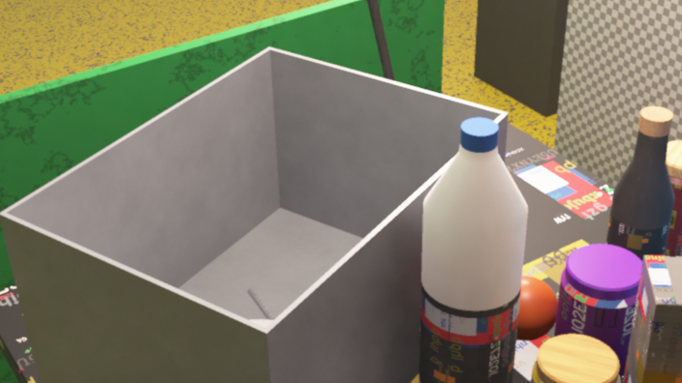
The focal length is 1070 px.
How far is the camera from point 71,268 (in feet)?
3.00

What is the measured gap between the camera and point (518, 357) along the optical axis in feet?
3.59

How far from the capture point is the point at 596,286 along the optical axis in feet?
3.28

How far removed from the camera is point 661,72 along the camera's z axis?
1428 millimetres

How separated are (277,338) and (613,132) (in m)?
0.87

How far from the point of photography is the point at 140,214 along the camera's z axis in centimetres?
110.2

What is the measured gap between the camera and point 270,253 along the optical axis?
1248 mm

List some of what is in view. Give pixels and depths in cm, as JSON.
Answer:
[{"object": "jar", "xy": [600, 296], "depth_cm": 100.3}, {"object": "bottle", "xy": [472, 284], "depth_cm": 90.1}]

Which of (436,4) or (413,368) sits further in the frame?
(436,4)

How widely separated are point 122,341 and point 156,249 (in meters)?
0.23

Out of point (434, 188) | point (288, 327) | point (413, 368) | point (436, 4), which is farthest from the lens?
point (436, 4)

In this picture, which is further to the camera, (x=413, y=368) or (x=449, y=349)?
(x=413, y=368)

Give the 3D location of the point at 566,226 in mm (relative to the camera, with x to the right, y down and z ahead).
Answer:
(269, 42, 1287)

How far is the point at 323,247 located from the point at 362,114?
17.6 cm

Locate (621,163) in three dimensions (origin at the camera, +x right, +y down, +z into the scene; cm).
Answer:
(40.3, -4.0, 154.9)

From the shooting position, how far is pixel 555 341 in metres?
0.94

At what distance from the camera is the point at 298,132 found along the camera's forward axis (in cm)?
124.7

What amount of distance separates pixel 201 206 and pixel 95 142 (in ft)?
0.74
